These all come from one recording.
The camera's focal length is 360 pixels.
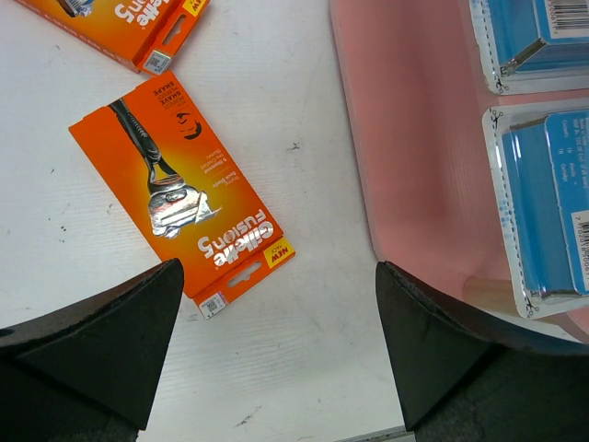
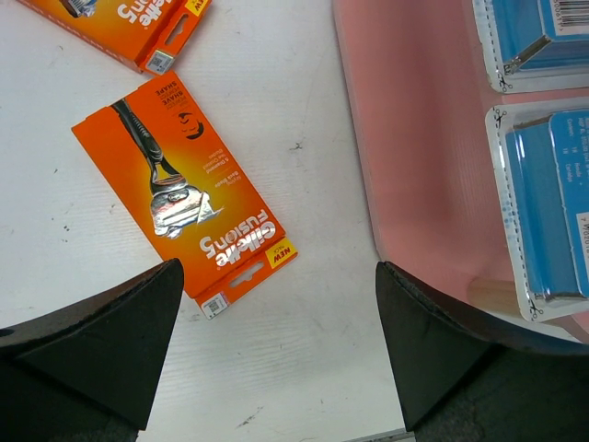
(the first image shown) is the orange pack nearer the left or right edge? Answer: Left
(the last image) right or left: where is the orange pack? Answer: Left
